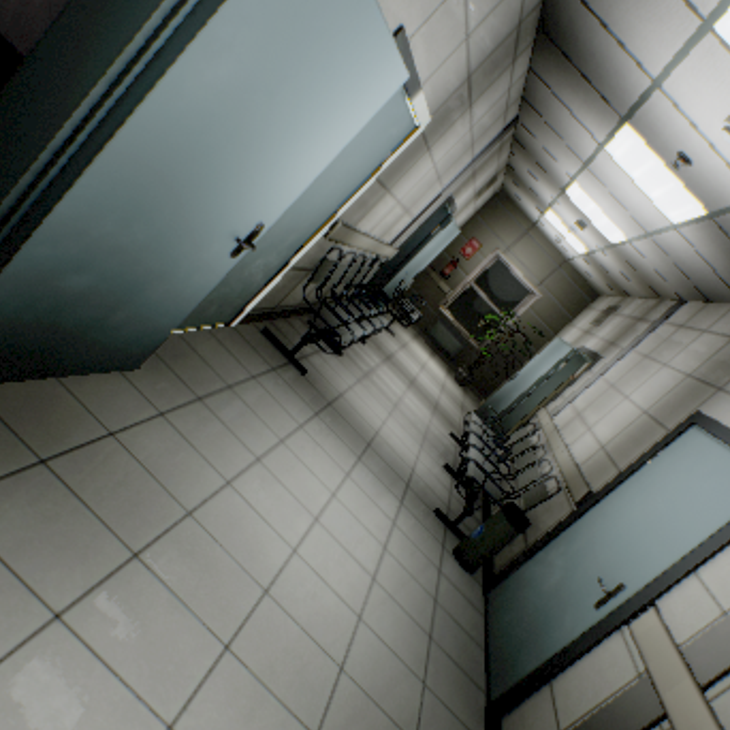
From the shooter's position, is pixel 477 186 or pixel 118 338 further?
pixel 477 186

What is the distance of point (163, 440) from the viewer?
3418 mm

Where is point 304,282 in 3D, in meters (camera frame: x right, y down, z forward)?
(-0.56, -0.75, 6.53)

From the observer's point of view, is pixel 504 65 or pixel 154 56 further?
pixel 504 65

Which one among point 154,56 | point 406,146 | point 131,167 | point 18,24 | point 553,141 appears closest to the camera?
point 154,56

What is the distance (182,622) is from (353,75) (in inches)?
89.1

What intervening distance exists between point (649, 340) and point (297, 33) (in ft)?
22.0

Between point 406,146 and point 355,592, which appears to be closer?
point 355,592

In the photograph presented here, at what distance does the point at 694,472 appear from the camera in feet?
14.1

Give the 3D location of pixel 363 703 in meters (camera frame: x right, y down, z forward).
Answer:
(0.00, 1.54, 2.99)

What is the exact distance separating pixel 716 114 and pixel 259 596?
3.71m

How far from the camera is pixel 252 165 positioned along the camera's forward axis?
9.40ft

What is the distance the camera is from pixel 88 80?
2037mm

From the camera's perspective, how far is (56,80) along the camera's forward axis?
2.05m

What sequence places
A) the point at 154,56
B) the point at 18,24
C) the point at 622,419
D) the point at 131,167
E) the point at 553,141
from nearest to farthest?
the point at 154,56 < the point at 131,167 < the point at 18,24 < the point at 622,419 < the point at 553,141

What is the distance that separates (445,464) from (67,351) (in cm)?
522

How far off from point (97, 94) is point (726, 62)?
310 centimetres

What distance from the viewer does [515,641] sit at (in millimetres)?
4267

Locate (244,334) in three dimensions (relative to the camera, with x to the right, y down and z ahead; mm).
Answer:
(-977, -233, 5674)

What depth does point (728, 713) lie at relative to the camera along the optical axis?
2.46 m

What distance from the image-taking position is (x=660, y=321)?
8.23 m

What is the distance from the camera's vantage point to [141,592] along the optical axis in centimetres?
248

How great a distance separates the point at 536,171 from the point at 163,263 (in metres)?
7.93
